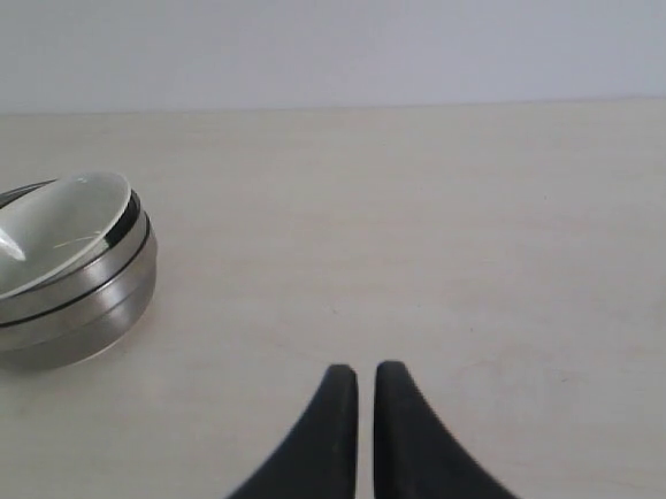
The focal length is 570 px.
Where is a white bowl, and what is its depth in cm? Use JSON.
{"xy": [64, 224], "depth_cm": 40.9}
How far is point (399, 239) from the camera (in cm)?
45.3
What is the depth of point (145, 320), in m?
0.402
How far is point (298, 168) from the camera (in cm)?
56.9
